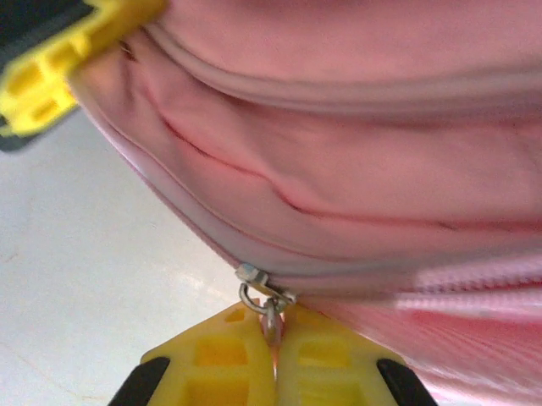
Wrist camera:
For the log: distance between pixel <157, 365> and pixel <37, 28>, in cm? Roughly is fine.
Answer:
8 centimetres
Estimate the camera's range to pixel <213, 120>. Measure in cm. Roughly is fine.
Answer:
12 centimetres
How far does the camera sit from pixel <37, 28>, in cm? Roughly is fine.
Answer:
7 centimetres
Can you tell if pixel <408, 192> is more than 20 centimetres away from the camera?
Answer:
No
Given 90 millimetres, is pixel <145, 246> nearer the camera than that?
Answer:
No
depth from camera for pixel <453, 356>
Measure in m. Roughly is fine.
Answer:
0.11 metres
